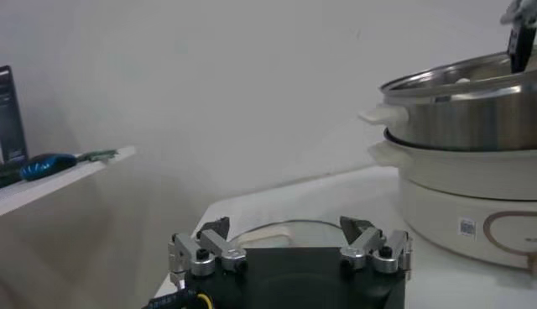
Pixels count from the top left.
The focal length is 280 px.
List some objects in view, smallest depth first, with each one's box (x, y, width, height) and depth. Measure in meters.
- stainless steel steamer pot: [360, 50, 177, 102], 0.269 m
- white electric cooker: [360, 53, 177, 222], 0.290 m
- blue computer mouse: [20, 154, 57, 27], 0.497 m

